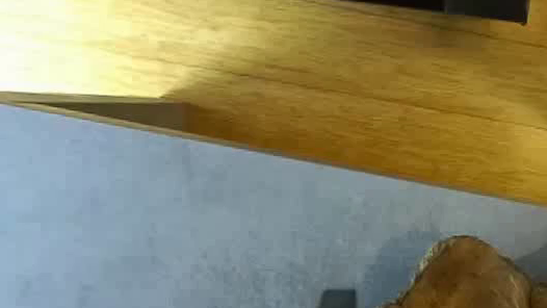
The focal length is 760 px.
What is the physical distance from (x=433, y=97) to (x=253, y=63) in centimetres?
31.0

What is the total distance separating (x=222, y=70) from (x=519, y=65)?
19.97 inches

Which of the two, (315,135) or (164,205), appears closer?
(164,205)

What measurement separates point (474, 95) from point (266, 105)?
357 millimetres

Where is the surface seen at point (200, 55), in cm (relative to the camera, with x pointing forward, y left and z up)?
(135.7, 11.7, 16.2)

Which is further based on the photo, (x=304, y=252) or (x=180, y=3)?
(x=180, y=3)

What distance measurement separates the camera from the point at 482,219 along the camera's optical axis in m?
0.554

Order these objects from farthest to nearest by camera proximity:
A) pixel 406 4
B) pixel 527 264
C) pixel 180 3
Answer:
pixel 180 3, pixel 406 4, pixel 527 264

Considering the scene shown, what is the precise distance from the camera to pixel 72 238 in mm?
582

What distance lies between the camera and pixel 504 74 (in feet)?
4.241

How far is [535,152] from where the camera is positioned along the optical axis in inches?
50.93

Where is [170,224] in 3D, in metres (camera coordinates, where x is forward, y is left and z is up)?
(0.575, 0.073, -0.052)

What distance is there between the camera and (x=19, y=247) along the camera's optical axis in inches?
23.09

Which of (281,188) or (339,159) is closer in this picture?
(281,188)

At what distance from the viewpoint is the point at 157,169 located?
0.572 meters

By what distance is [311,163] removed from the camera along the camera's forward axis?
564mm

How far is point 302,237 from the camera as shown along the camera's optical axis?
568 millimetres

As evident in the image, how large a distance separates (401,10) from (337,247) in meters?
0.821

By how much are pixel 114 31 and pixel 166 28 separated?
86mm

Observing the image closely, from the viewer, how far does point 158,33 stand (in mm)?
1365

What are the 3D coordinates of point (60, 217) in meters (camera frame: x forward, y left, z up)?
(0.582, 0.149, -0.047)

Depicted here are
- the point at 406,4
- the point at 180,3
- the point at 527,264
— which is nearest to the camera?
the point at 527,264

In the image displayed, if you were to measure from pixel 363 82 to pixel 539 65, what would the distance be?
305 mm
